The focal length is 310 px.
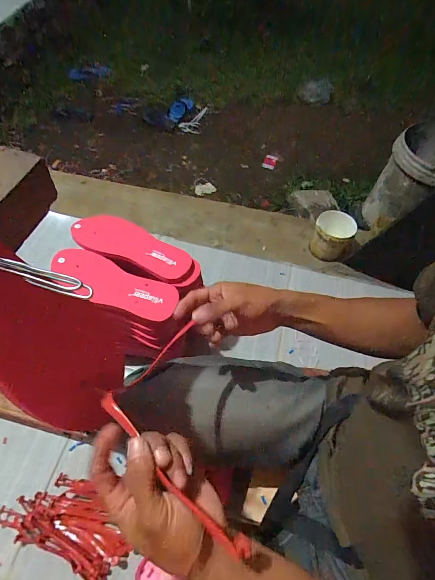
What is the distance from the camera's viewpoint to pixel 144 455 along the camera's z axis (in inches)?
8.93

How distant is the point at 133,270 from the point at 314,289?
0.53 meters

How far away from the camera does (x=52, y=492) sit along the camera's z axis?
57.4 cm

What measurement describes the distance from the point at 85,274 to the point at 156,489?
16.60 inches

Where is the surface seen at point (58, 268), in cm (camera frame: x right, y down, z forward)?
(-29.0, -3.9, 56.1)

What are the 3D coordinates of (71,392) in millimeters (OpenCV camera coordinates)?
(-116, 81, 244)

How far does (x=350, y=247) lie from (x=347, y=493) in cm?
81.9

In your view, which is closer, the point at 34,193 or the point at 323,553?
the point at 34,193

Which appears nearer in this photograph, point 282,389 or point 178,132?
point 282,389

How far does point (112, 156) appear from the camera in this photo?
1558 millimetres

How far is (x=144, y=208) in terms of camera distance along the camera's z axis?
1142mm

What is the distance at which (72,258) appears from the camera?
0.57m

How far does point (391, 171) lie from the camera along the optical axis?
1.18 metres

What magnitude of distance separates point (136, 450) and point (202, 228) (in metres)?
0.98

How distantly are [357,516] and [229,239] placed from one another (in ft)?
2.97

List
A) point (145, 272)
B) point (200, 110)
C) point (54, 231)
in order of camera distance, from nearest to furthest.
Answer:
point (145, 272), point (54, 231), point (200, 110)

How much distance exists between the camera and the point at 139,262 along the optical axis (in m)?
0.57

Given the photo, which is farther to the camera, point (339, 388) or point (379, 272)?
point (379, 272)

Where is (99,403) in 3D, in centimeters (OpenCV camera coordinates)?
(-9.7, 9.4, 25.5)

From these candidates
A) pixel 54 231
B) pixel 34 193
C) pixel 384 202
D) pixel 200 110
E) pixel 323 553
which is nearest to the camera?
pixel 34 193

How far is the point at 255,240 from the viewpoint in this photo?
1.12 meters

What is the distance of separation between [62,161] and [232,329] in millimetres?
1609

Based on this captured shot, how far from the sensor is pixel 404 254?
3.278 feet
